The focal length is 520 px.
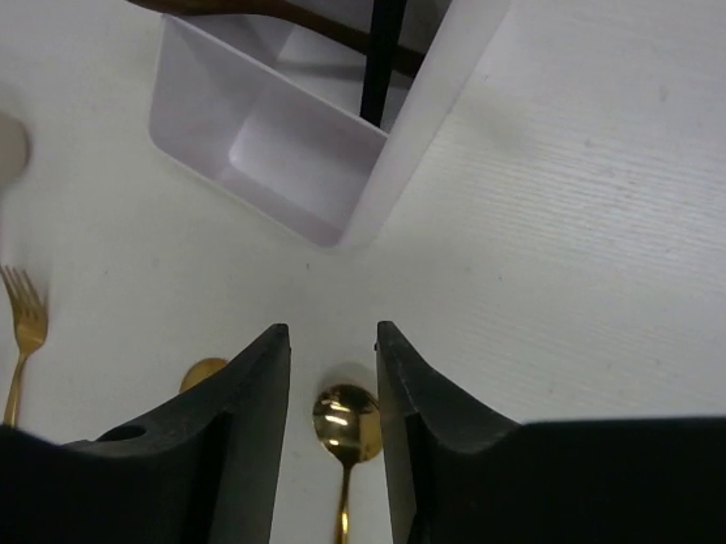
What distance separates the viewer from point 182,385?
286 mm

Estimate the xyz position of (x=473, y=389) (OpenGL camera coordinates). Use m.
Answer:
(0.055, -0.058, -0.258)

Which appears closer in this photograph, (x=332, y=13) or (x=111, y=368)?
(x=332, y=13)

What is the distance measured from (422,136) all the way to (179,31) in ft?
0.346

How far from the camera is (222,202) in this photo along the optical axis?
275 mm

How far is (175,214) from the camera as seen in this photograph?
0.280 meters

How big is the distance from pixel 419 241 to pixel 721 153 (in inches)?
5.49

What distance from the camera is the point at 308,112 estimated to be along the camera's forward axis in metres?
0.261

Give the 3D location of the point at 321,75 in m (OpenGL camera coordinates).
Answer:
(-0.021, 0.100, -0.259)

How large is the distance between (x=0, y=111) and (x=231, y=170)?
0.496 ft

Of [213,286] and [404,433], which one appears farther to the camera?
[213,286]

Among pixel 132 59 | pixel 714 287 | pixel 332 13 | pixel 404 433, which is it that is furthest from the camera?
pixel 132 59

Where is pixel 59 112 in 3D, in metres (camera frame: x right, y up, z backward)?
(-0.174, 0.091, -0.288)

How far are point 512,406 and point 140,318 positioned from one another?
0.676 feet

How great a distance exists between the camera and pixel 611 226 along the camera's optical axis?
0.241m

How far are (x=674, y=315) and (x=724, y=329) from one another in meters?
0.022

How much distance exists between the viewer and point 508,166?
247 mm

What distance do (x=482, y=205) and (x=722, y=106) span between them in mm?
112

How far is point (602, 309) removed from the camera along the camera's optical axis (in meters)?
0.244

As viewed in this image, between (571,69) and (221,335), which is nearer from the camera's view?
(571,69)

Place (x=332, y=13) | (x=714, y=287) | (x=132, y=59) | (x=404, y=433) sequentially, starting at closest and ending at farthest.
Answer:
(x=404, y=433) → (x=714, y=287) → (x=332, y=13) → (x=132, y=59)

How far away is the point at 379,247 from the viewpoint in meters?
0.261

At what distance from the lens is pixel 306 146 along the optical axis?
263mm
